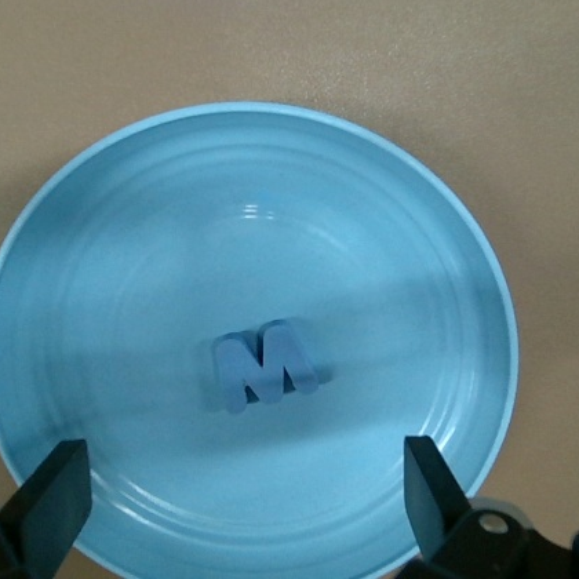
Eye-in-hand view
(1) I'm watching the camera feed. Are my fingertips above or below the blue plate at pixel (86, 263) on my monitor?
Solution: The fingertips appear below the blue plate at pixel (86, 263) in the photo.
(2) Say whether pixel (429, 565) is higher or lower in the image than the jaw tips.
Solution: In the image, pixel (429, 565) appears lower than the jaw tips.
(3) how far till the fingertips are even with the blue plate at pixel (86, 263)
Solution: I'd say 45 mm.
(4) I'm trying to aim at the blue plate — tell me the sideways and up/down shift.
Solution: It needs 64 mm to the left and 50 mm up.
